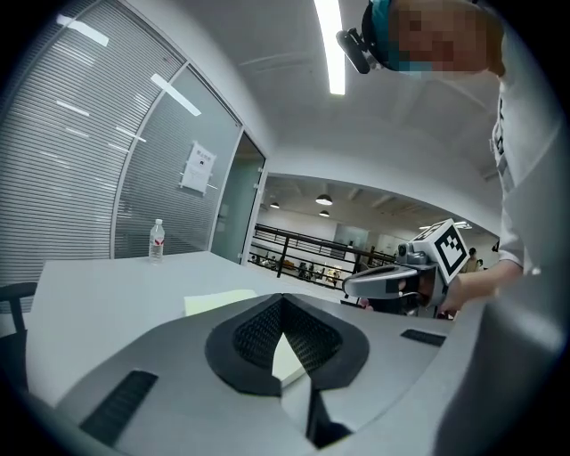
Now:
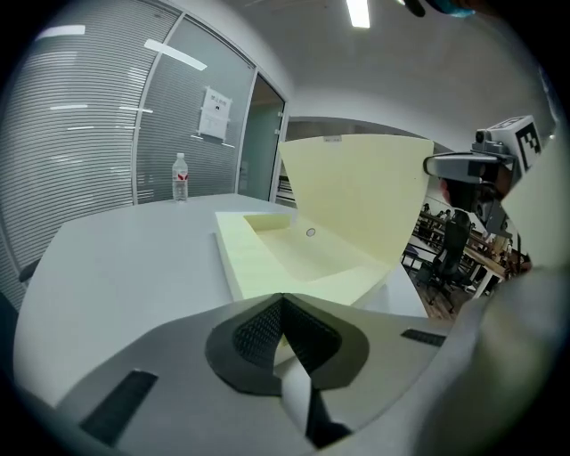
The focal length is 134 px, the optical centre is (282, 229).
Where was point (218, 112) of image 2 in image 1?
[202, 167]
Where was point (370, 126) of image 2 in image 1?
[339, 183]
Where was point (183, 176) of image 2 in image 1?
[160, 242]
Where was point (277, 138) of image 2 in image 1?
[255, 192]
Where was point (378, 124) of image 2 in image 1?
[346, 182]
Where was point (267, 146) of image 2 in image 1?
[245, 199]
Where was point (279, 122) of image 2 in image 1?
[258, 177]
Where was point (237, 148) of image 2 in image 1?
[215, 203]
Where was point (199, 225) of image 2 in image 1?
[170, 300]
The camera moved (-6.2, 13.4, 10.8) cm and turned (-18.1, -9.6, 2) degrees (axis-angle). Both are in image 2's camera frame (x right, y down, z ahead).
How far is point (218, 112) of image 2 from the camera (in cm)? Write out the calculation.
In image 1: (202, 167)
Lens distortion: too large to triangulate
Depth ≈ 98.8 cm
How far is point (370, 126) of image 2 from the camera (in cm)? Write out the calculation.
In image 1: (339, 183)
Lens distortion: too large to triangulate
Depth ≈ 158.0 cm
